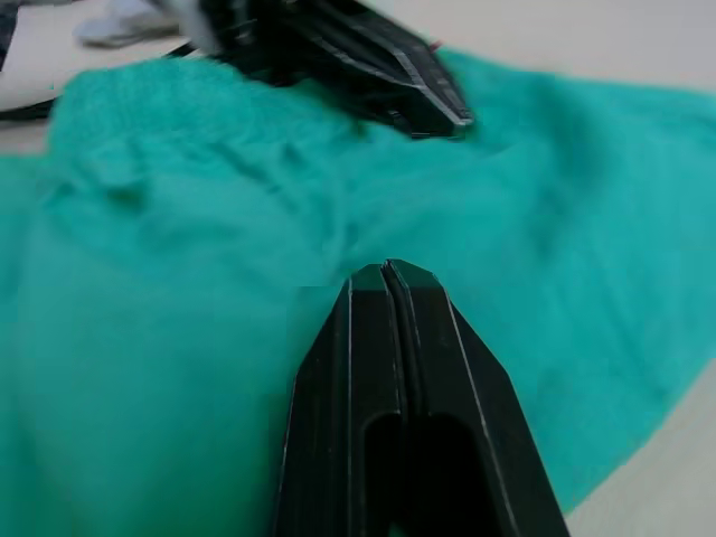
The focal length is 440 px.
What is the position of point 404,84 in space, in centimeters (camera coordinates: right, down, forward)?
(1.4, -5.7, 13.7)

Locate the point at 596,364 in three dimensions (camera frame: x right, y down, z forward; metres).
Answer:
(0.048, 0.020, 0.087)

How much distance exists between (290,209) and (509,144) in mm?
74

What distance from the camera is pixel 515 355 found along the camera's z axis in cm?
8.6

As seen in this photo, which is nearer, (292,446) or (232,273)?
(292,446)

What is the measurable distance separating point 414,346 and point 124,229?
0.083m

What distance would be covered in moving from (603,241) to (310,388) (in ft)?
0.266

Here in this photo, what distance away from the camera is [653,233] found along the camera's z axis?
4.21 inches

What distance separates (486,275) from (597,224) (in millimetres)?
33

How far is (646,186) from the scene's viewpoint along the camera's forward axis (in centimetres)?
11.6

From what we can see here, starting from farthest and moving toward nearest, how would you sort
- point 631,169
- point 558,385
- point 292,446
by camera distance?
1. point 631,169
2. point 558,385
3. point 292,446

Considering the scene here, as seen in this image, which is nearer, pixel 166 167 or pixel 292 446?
pixel 292 446

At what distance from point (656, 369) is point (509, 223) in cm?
4.6

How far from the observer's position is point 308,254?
4.36 inches

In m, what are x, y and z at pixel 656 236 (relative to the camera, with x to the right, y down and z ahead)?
(0.073, -0.007, 0.106)

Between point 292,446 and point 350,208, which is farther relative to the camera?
point 350,208

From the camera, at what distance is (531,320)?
92 mm

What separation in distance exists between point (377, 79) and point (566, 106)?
6.3 centimetres

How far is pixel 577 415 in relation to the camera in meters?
0.081

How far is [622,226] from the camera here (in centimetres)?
10.8

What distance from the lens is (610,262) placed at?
101 mm

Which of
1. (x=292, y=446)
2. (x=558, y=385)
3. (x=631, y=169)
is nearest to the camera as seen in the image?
(x=292, y=446)

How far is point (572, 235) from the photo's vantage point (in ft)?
0.346
